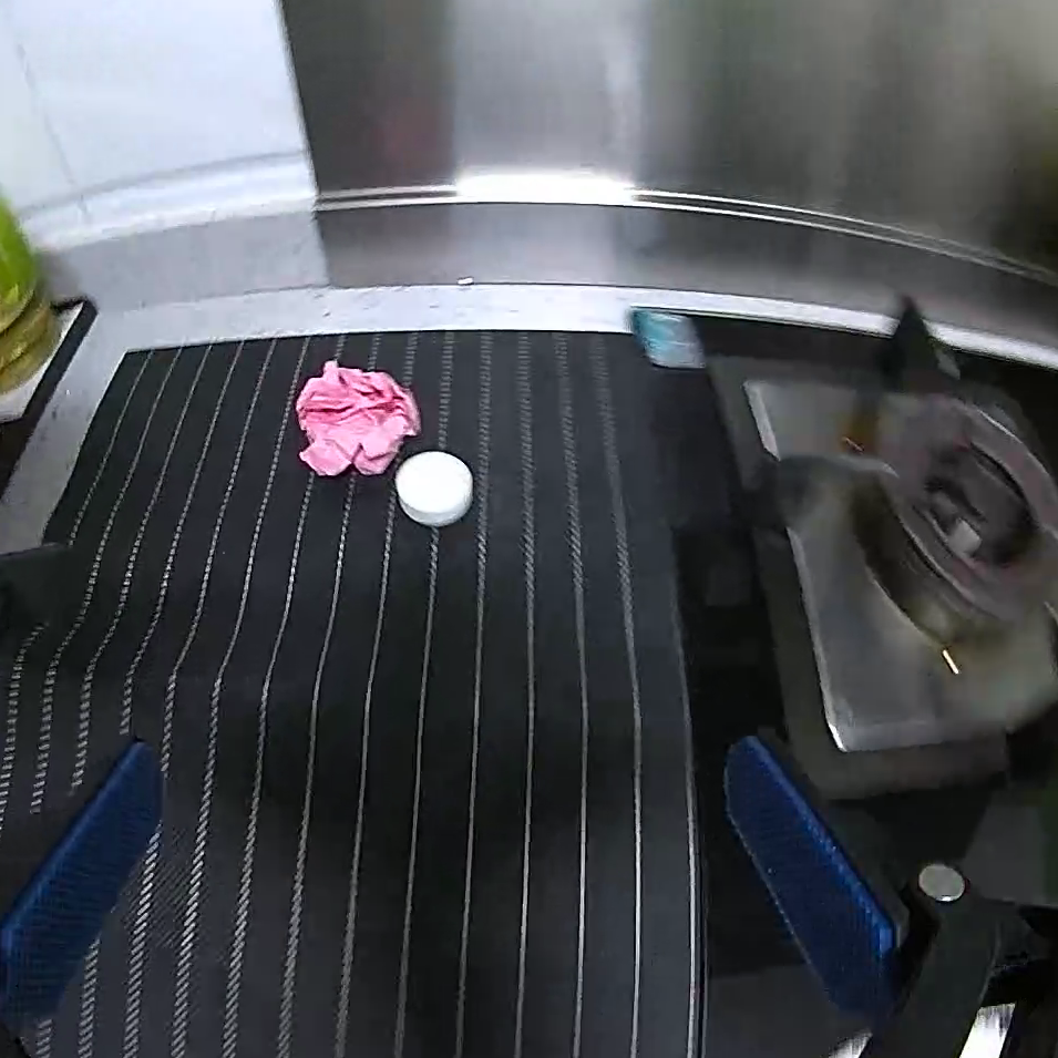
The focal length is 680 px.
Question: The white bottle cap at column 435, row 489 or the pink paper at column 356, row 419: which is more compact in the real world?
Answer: white bottle cap

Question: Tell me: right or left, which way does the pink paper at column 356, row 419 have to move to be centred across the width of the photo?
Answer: right

